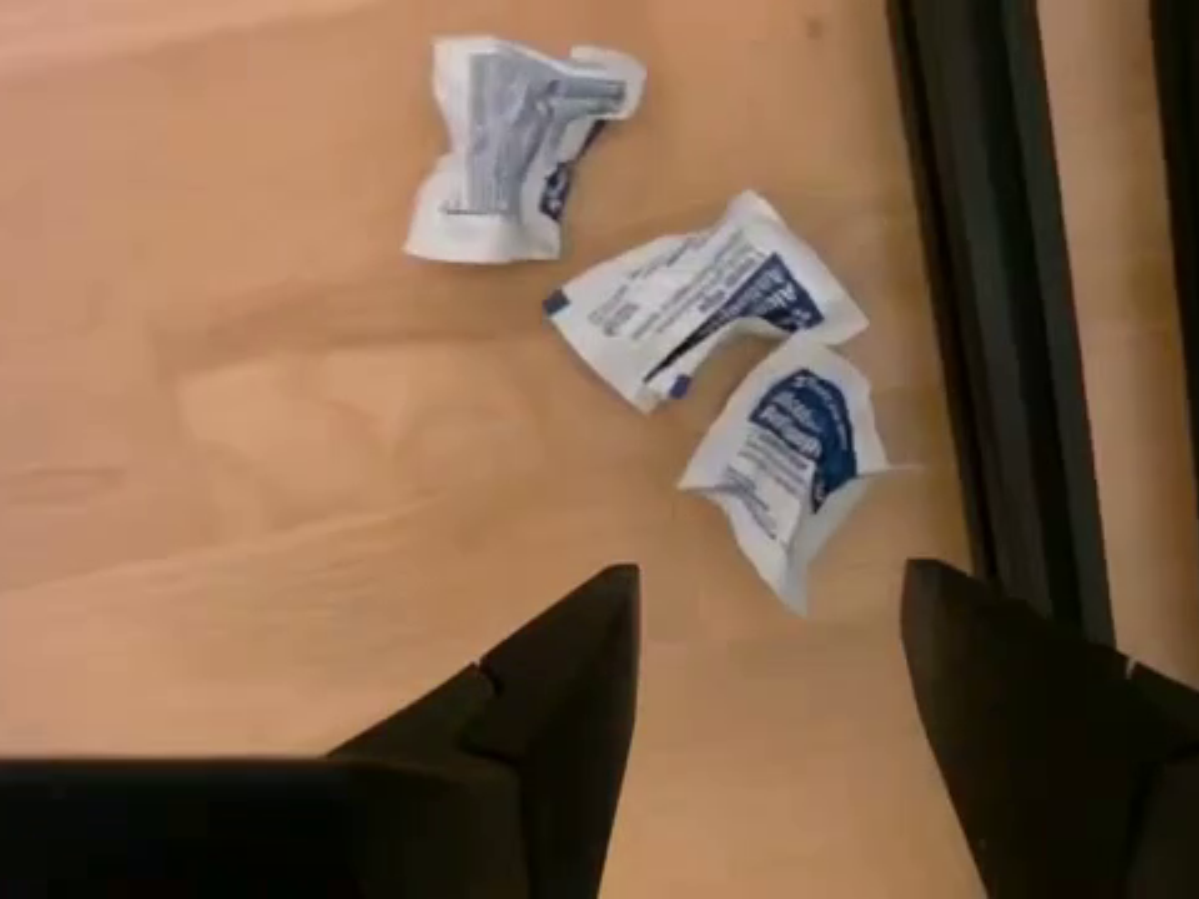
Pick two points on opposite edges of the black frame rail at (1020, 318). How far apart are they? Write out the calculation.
Real size ≈ 2.7 cm
Opposite edges: (942, 330), (1073, 311)
Size in the image = √((1073 - 942)² + (330 - 311)²) = 132 px
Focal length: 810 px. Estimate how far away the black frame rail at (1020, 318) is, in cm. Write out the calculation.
Distance = focal length · real size / size in the image = 810 · 2.7 / 132 = 16.6 cm
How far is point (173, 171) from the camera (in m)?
0.175
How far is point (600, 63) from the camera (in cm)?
16.3
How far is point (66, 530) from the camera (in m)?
0.184
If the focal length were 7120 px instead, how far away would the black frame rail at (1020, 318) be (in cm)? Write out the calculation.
Distance = focal length · real size / size in the image = 7120 · 2.7 / 132 = 145.6 cm
